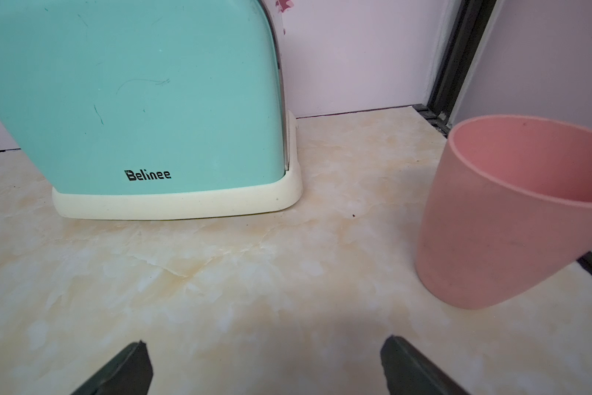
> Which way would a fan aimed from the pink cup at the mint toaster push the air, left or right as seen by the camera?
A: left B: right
A
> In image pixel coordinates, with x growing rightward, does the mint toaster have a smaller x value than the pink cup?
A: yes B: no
A
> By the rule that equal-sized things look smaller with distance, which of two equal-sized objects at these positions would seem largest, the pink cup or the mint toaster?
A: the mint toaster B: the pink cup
B
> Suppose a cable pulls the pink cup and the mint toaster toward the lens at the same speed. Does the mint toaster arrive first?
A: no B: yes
A
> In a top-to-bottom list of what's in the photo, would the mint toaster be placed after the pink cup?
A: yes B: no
B
